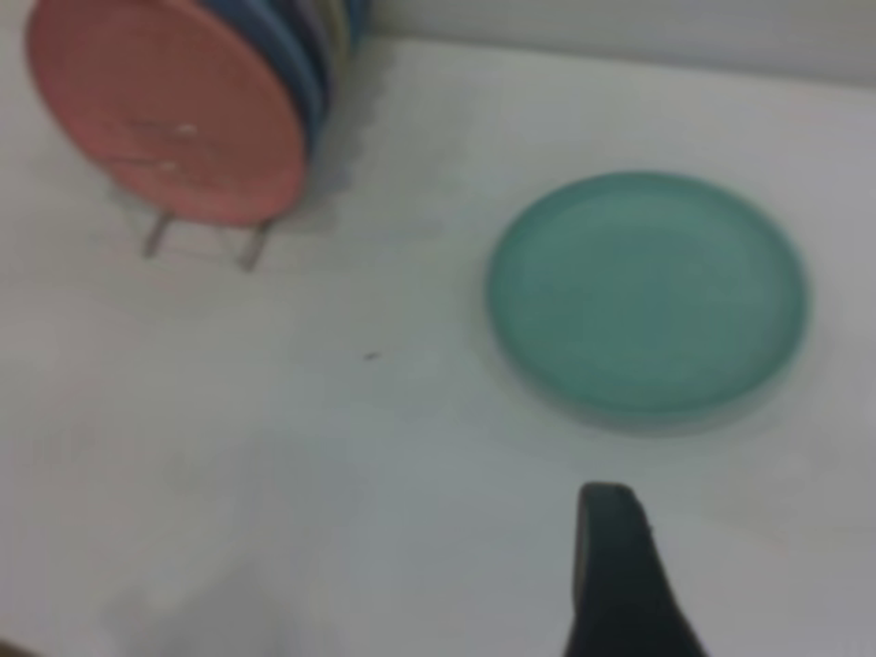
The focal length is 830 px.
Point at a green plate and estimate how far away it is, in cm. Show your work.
Position in the image: (649, 297)
Edges: (487, 294), (808, 294)
Apparent size = 808 - 487 = 321 px
Physical size: about 20.0 cm
Depth = focal length * physical size / apparent size = 830 * 20.0 / 321 = 51.7 cm
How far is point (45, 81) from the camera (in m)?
0.582
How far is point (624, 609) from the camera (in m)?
0.090
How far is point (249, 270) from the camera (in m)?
0.624
